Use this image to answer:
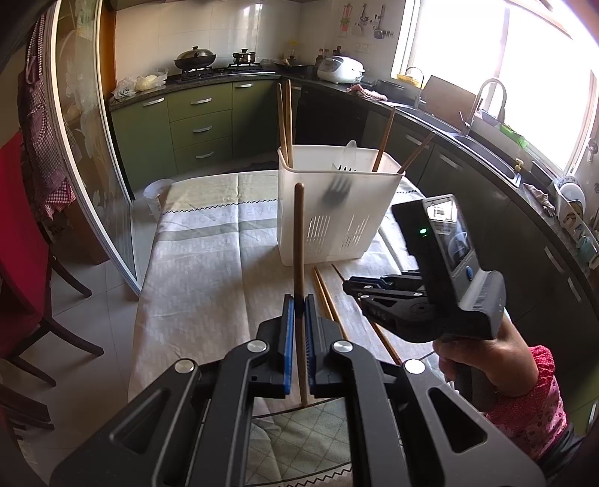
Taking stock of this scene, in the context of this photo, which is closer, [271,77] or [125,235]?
[125,235]

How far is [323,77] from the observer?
127.7 centimetres

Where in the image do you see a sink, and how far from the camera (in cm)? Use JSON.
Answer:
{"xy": [485, 153], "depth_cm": 83.5}

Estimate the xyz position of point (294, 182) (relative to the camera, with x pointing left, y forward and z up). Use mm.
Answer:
(3, 221, 62)

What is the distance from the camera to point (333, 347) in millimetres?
78

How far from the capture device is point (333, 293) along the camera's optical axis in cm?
30.7

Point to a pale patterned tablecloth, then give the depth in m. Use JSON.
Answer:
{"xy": [210, 277], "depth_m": 0.303}

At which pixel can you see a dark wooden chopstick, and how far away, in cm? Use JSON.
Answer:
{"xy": [298, 239], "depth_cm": 13.4}

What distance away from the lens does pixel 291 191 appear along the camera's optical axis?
231 millimetres

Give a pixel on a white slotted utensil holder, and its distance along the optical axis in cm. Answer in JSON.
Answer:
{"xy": [333, 209], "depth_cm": 25.9}

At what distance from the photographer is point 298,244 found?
134mm

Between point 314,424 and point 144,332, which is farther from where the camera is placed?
point 144,332

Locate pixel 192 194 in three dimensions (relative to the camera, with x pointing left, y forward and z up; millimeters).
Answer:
(211, 423, 103)

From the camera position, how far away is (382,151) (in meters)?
0.27

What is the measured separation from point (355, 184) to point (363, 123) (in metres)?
1.04

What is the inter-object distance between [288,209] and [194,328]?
0.18 m

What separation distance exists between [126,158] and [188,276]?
1512 millimetres

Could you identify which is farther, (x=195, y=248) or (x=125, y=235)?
(x=125, y=235)

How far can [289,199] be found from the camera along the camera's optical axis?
239 millimetres

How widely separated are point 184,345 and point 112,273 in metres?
1.23

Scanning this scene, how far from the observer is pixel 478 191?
27.17 inches
